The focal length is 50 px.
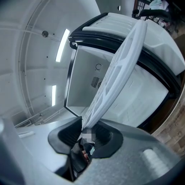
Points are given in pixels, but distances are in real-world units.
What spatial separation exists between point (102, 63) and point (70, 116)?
3.845 metres

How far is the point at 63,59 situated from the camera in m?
1.968

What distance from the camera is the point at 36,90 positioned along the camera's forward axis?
4.952ft

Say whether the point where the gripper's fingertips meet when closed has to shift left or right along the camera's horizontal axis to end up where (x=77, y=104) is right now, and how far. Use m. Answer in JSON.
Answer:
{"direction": "left", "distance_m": 0.090}

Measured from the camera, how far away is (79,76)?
28.1cm

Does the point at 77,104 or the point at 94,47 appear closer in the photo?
the point at 94,47

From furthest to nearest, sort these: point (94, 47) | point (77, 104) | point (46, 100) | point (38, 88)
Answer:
point (46, 100)
point (38, 88)
point (77, 104)
point (94, 47)

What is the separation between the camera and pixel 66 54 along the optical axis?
1.969m

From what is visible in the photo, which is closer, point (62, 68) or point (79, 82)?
point (79, 82)

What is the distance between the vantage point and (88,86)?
0.445m

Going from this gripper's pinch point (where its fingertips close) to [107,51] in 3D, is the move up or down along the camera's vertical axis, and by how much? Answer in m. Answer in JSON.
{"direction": "up", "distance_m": 0.183}

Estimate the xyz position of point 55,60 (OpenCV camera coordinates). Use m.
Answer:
(-1.030, -0.924, 1.187)

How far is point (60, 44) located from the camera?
3.322ft

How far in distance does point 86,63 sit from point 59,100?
3.563 m

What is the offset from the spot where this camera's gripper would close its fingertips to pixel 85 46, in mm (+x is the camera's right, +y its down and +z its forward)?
(-4, -222, 60)

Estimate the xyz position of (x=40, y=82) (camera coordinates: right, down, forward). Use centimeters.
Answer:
(-202.2, -38.1, 154.7)

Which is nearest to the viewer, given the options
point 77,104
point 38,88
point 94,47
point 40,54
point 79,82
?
point 94,47

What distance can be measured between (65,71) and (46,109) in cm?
225.3

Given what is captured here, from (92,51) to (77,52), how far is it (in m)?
0.062

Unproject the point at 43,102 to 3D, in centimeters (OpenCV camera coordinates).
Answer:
(-237.9, 49.3, 201.5)

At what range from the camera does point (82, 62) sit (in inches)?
9.34

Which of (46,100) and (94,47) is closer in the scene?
(94,47)

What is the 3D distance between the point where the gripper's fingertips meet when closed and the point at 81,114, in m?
0.253

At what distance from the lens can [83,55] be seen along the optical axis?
0.209 meters

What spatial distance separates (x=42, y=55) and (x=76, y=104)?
2.149 m

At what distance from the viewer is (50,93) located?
7.369ft

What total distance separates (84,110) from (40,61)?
221.0 centimetres
